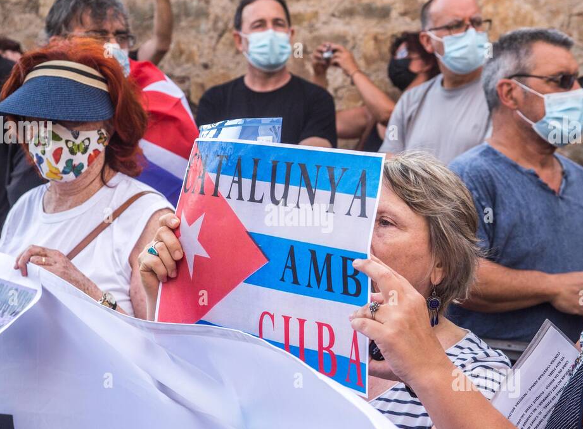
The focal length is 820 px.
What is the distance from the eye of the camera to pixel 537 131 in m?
3.37

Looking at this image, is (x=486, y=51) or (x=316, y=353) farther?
(x=486, y=51)

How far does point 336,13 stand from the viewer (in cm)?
535

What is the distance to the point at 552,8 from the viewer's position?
4.70 m

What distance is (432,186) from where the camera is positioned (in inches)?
81.9

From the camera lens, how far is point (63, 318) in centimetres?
213

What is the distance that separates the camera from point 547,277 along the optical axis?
314 cm

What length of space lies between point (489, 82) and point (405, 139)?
2.87 feet

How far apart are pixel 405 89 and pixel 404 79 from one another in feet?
0.25

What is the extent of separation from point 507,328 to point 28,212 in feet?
6.03

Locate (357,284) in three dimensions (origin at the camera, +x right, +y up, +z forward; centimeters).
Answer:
(13, -14, 161)

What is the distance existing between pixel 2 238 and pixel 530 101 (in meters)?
2.13

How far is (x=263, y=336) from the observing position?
1764mm

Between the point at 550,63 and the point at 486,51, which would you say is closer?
the point at 550,63

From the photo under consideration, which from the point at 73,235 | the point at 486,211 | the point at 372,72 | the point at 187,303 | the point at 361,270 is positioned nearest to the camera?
the point at 361,270

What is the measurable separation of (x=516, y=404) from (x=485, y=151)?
1787 mm

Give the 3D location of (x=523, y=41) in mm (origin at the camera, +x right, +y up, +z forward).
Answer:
(985, 732, 3513)

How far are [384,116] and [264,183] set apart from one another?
3079 mm

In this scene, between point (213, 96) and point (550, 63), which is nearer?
point (550, 63)

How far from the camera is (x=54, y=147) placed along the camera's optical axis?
264cm

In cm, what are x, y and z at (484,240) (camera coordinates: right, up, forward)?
(72, -10, 304)

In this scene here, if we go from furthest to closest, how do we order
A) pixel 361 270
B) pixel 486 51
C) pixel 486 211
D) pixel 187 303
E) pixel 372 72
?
pixel 372 72, pixel 486 51, pixel 486 211, pixel 187 303, pixel 361 270

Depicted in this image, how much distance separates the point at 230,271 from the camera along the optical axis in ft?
5.92
